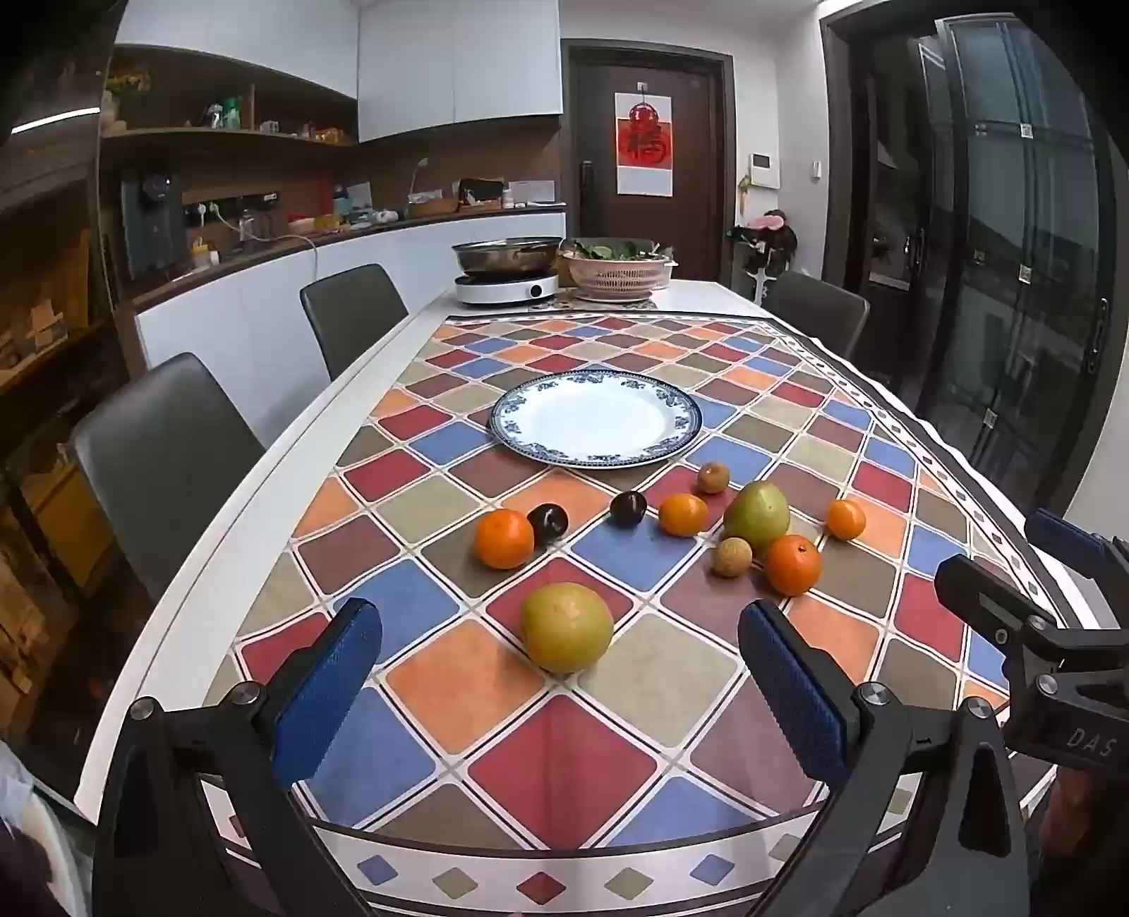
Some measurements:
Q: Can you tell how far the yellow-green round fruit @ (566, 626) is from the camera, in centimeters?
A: 20.1 centimeters.
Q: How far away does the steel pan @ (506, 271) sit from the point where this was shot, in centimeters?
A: 88.5 centimeters.
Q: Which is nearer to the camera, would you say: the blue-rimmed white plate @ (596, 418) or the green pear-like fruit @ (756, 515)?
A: The green pear-like fruit.
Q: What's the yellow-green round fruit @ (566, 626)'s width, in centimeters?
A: 4.7 centimeters.
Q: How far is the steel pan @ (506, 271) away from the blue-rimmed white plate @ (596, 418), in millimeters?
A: 609 millimeters.
